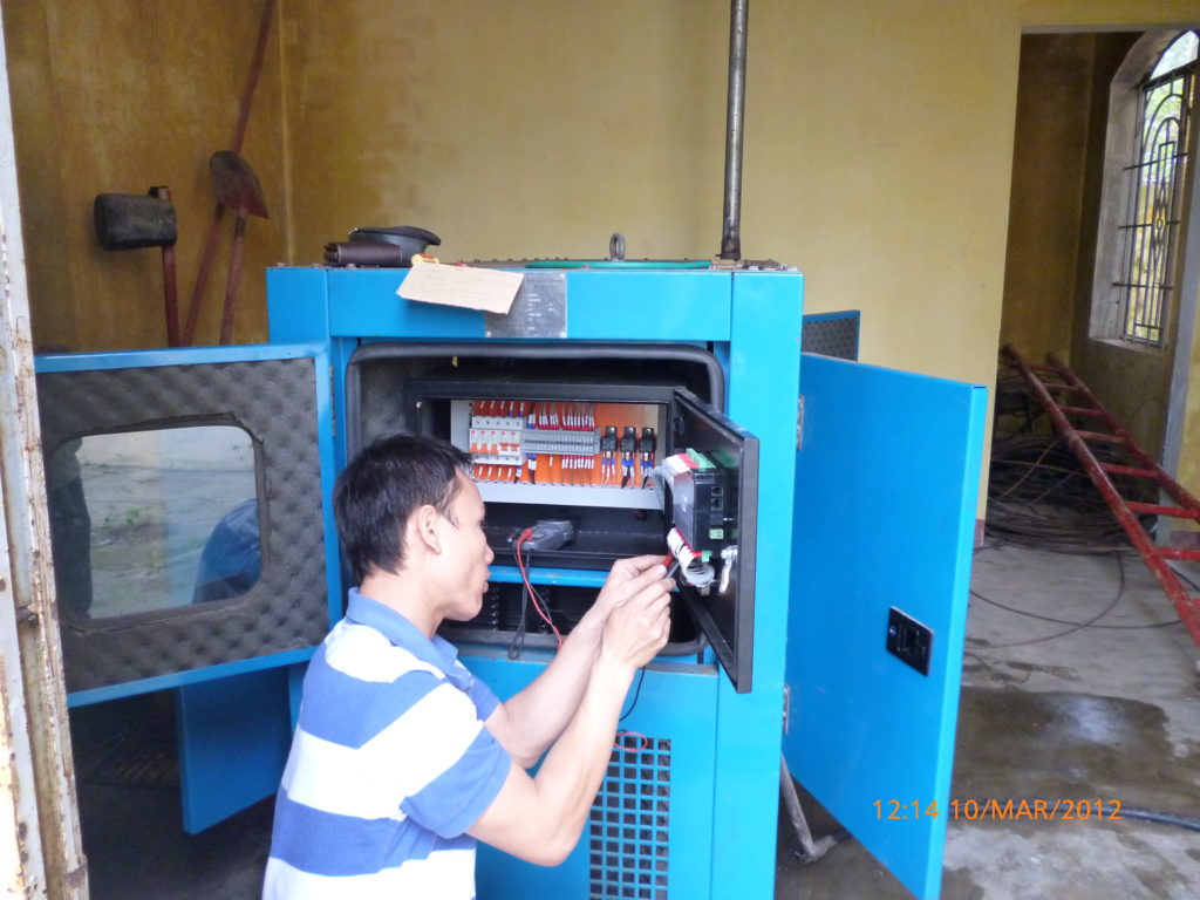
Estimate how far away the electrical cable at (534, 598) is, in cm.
151.1
